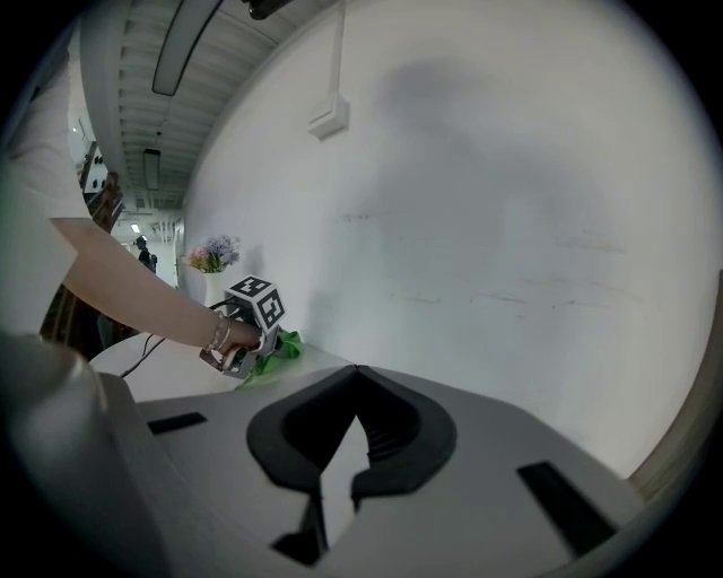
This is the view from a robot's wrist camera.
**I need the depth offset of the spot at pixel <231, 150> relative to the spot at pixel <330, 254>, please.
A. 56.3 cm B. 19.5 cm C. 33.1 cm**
C

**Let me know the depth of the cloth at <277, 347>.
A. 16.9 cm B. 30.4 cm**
B

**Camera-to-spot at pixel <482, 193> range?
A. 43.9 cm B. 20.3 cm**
B

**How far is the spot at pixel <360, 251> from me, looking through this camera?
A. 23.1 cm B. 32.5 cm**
B

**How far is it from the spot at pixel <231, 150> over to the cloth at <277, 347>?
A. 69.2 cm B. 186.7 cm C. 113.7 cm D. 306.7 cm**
C

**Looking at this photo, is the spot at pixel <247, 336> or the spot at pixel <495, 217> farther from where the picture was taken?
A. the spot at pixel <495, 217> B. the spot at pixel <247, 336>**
B

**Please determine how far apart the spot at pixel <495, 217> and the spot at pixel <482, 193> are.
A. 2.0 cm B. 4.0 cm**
B

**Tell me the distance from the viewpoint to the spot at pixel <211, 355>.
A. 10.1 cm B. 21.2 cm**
B

